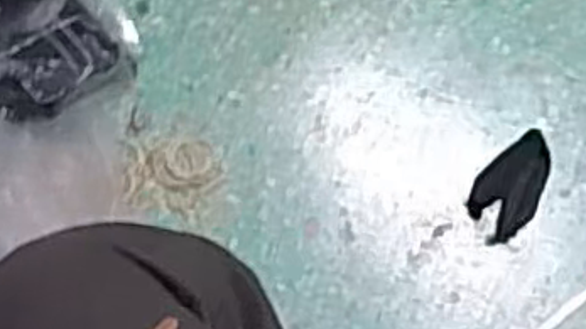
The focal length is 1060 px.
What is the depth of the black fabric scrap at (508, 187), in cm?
101.0
